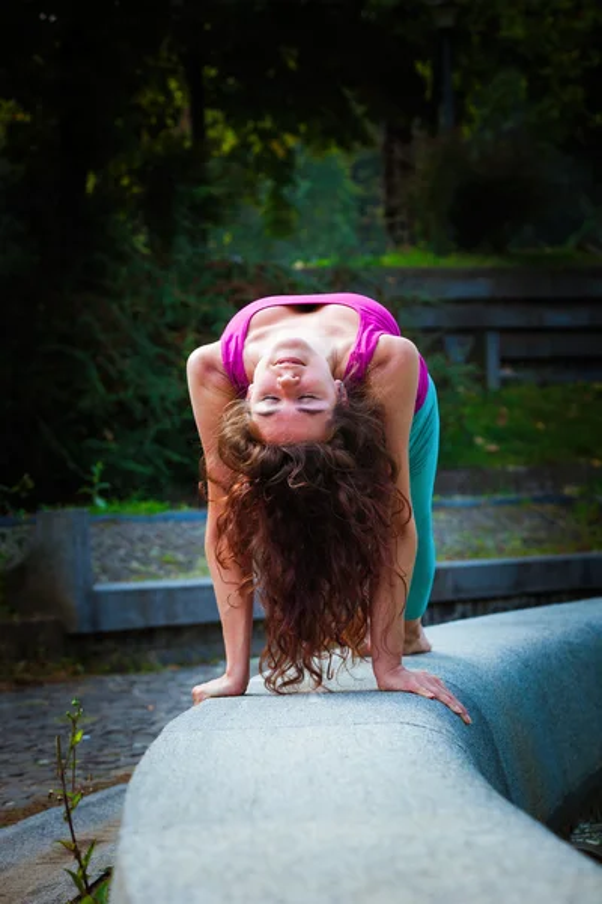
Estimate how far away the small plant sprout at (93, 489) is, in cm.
996.9
